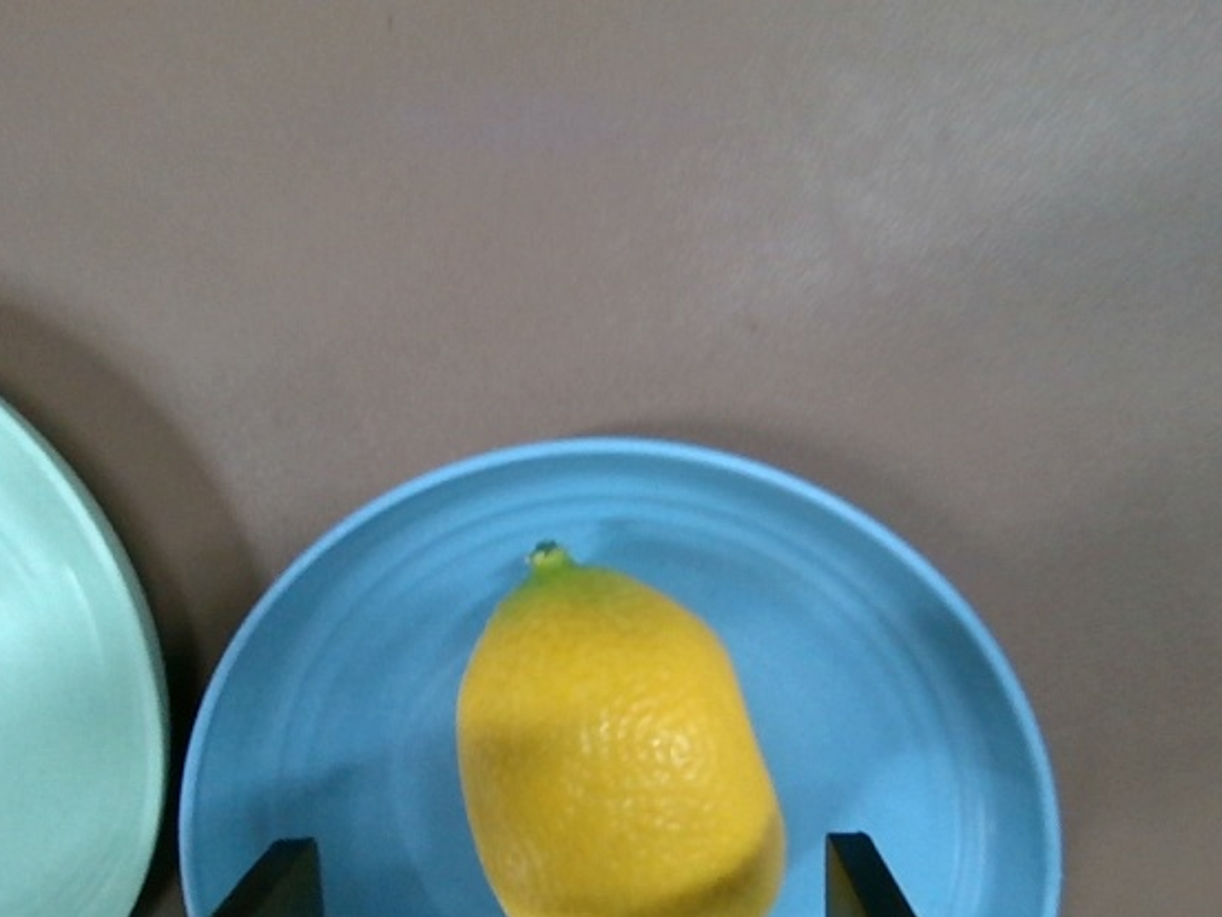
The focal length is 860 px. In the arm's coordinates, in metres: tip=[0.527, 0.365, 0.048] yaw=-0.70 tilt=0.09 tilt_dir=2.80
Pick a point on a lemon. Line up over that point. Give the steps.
Lemon: pixel (614, 776)
Going straight down, the gripper lands at: (575, 847)
Gap right in the image: about 0.009 m
Gap up in the image: about 0.018 m
Image right, in the arm's axes = (cos(yaw), sin(yaw)) = (cos(-0.70), sin(-0.70)) = (0.765, -0.644)
Image up, in the arm's axes = (-sin(yaw), cos(yaw)) = (0.644, 0.765)
Move = gap right * image right + gap up * image up = 0.009 * (0.765, -0.644) + 0.018 * (0.644, 0.765) = (0.018, 0.008) m
New position = tip + move = (0.527, 0.365) + (0.018, 0.008) = (0.545, 0.373) m
Length of the move = sqrt(0.018^2 + 0.008^2) = 0.01970 m
Lined up to begin with (within 0.02 m)? 0.01970 < 0.02, so yes
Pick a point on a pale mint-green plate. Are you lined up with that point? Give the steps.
Pale mint-green plate: pixel (43, 709)
Going straight down, the gripper lands at: (575, 847)
Gap right in the image: about -0.135 m
Gap up in the image: about 0.013 m
Image right, in the arm's axes = (cos(yaw), sin(yaw)) = (cos(-0.70), sin(-0.70)) = (0.765, -0.644)
Image up, in the arm's axes = (-sin(yaw), cos(yaw)) = (0.644, 0.765)
Move = gap right * image right + gap up * image up = -0.135 * (0.765, -0.644) + 0.013 * (0.644, 0.765) = (-0.095, 0.097) m
New position = tip + move = (0.527, 0.365) + (-0.095, 0.097) = (0.432, 0.462) m
Length of the move = sqrt((-0.095)^2 + 0.097^2) = 0.136 m
Lined up (within 0.02 m)? 0.136 >= 0.02, so no
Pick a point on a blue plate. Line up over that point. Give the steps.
Blue plate: pixel (895, 725)
Going straight down, the gripper lands at: (575, 847)
Gap right in the image: about 0.070 m
Gap up in the image: about 0.010 m
Image right, in the arm's axes = (cos(yaw), sin(yaw)) = (cos(-0.70), sin(-0.70)) = (0.765, -0.644)
Image up, in the arm's axes = (-sin(yaw), cos(yaw)) = (0.644, 0.765)
Move = gap right * image right + gap up * image up = 0.070 * (0.765, -0.644) + 0.010 * (0.644, 0.765) = (0.060, -0.037) m
New position = tip + move = (0.527, 0.365) + (0.060, -0.037) = (0.587, 0.328) m
Length of the move = sqrt(0.060^2 + (-0.037)^2) = 0.070 m
Lined up to begin with (within 0.02 m)? 0.070 >= 0.02, so no
